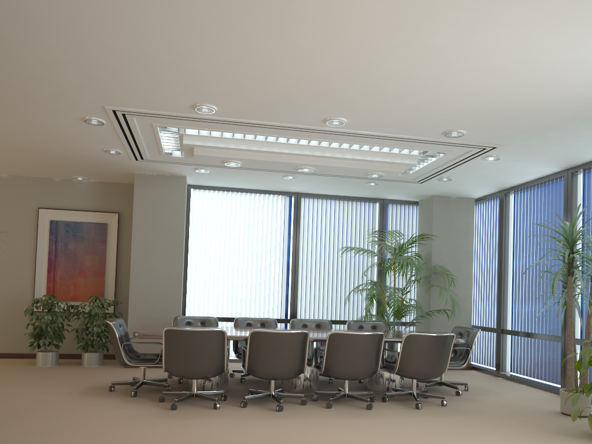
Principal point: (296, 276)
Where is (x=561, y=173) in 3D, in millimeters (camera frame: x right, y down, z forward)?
(3637, -1411, 6980)

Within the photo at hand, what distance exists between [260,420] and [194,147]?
10.7ft

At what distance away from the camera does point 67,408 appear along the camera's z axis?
514 centimetres

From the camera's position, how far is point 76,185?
868 cm

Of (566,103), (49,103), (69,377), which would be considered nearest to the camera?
(566,103)

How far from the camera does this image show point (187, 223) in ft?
28.7

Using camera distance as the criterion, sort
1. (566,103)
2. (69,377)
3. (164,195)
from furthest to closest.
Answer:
(164,195) → (69,377) → (566,103)

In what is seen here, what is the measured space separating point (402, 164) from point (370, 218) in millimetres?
2969

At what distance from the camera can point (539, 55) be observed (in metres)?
3.74

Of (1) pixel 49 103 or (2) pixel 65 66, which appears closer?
(2) pixel 65 66

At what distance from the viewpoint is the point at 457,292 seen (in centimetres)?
895

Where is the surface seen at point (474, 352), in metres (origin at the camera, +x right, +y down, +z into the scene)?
(3.24, 1.38, 9.27)

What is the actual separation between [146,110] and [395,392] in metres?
4.13

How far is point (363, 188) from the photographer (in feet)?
28.0

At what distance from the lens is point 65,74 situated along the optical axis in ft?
14.3

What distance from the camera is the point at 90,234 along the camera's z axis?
8663 mm

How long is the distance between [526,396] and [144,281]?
5.72m

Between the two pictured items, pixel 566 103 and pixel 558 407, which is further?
pixel 558 407

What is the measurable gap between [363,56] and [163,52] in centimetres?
153

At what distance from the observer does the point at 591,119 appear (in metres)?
4.99

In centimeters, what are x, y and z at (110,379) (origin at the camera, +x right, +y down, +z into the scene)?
(-248, 138, 683)

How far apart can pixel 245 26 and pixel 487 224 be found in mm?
6720

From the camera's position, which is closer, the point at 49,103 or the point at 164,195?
the point at 49,103
